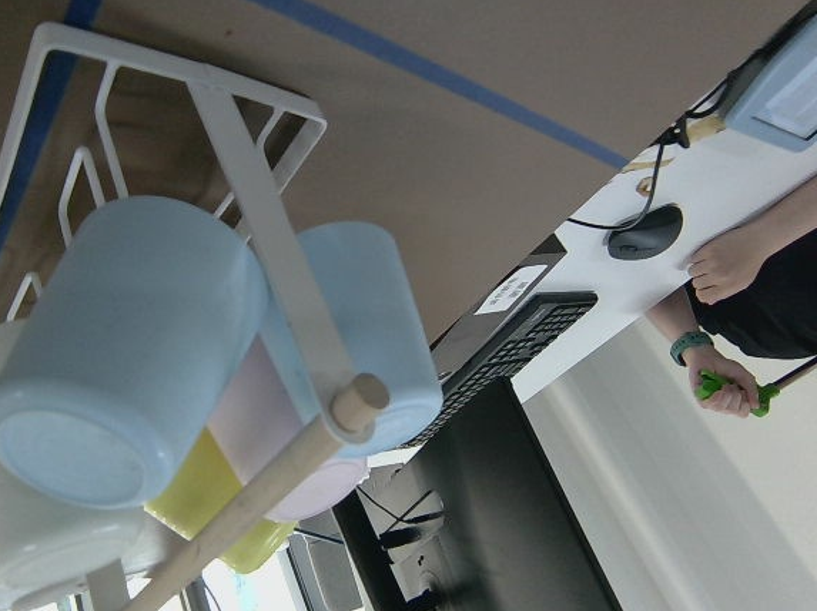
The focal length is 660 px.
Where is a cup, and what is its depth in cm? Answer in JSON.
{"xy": [143, 324], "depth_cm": 19.1}
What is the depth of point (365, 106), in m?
0.341
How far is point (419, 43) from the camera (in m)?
0.321
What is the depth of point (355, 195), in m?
0.399
